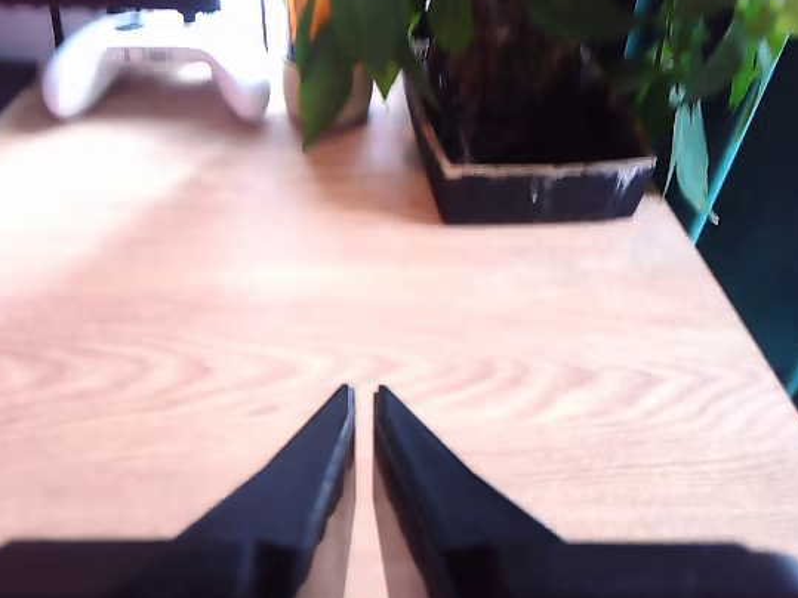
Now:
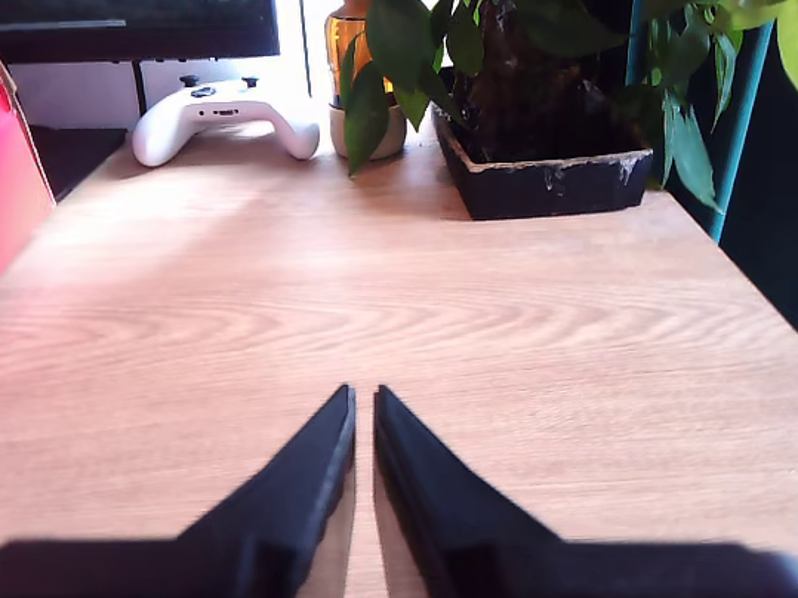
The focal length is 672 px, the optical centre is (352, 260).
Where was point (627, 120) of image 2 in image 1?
[627, 110]
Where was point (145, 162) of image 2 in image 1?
[58, 114]
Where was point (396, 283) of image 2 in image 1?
[352, 316]
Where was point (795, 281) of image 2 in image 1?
[771, 269]
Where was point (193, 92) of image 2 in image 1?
[117, 24]
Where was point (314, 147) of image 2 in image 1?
[263, 108]
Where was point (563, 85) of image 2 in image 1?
[558, 59]
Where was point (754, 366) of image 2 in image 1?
[753, 462]
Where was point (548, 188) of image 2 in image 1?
[533, 198]
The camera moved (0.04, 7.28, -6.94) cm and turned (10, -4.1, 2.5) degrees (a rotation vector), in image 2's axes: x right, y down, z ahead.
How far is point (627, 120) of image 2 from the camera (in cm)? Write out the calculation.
In image 1: (627, 110)
Lens distortion: small
Corrected for the turn = (627, 110) rotated by (-10, 4.1, -2.5) degrees = (673, 214)
Disparity in y = 214 - 120 = 94 px
Pixels from centre = 214 - 260 = -46 px
Depth = (focal length × move down - pixels from centre × move ahead) / disparity = (672 × 7.28 - (-46) × (-6.94)) / 94 = (4892.16 - 319.24) / 94 = 4572.92 / 94 = 48.6 cm
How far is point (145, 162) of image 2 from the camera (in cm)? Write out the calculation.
In image 1: (58, 114)
Lens distortion: small
Corrected for the turn = (58, 114) rotated by (-10, 4.1, -2.5) degrees = (116, 247)
Disparity in y = 247 - 162 = 85 px
Pixels from centre = 247 - 260 = -13 px
Depth = (focal length × move down - pixels from centre × move ahead) / disparity = (672 × 7.28 - (-13) × (-6.94)) / 85 = (4892.16 - 90.22) / 85 = 4801.94 / 85 = 56.5 cm
